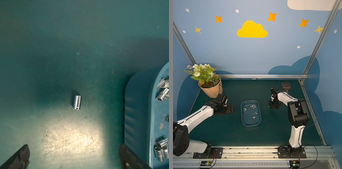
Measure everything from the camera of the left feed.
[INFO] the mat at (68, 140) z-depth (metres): 0.156
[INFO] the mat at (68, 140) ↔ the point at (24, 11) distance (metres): 0.196
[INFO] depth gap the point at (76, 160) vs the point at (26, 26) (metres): 0.033
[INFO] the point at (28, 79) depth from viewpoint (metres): 0.132
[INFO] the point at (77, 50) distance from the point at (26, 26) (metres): 0.080
